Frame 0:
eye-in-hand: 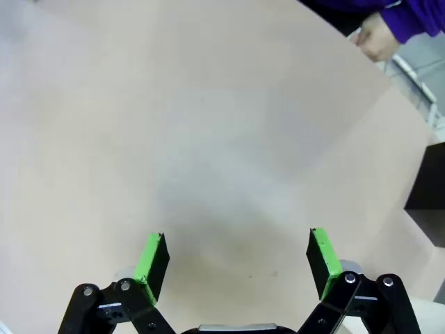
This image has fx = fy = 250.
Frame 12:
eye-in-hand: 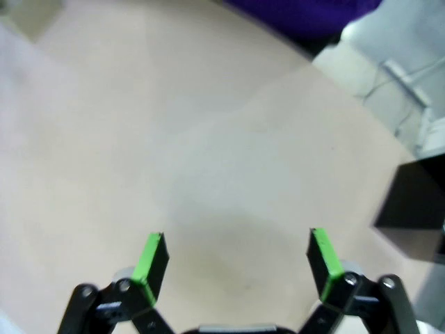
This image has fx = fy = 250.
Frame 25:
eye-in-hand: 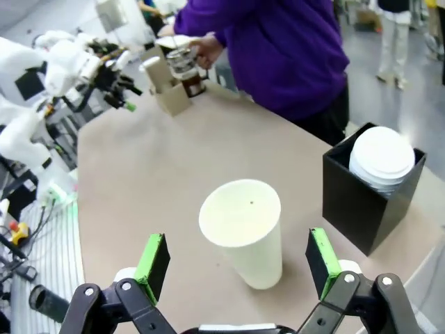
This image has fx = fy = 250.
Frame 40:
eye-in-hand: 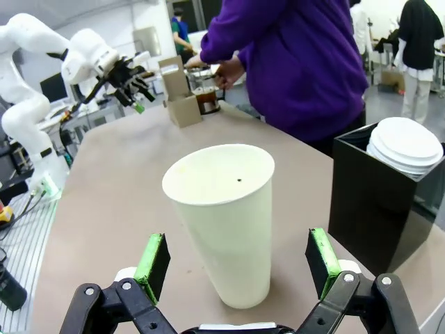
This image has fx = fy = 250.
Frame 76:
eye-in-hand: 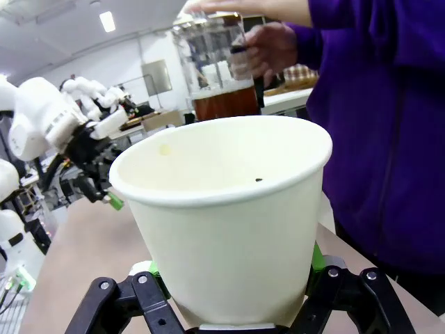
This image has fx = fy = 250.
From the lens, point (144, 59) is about 569 centimeters away.
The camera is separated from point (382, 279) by 8 centimeters.
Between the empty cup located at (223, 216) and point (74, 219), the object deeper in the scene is point (74, 219).
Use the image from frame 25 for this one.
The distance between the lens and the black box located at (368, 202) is 27 centimeters.
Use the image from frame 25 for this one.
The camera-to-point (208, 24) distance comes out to 56 centimeters.
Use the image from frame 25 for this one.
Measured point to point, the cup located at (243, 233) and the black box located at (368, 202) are 17 centimeters apart.
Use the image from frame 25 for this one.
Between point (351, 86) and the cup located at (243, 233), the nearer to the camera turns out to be the cup located at (243, 233).
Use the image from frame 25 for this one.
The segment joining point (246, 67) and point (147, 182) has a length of 40 centimeters.
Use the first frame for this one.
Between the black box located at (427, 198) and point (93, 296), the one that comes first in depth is point (93, 296).
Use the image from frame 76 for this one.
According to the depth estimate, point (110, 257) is 47 centimeters from the camera.
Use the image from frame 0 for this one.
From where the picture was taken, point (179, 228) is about 24 centimeters away.
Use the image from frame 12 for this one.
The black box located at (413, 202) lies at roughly 26 centimeters from the camera.
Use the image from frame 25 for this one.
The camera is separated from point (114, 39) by 541 centimeters.
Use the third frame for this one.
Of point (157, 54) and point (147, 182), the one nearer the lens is point (147, 182).
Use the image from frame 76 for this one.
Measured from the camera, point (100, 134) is 42 centimeters away.
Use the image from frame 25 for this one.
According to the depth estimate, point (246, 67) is 64 centimeters from the camera.
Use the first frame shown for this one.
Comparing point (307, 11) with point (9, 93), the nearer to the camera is point (9, 93).
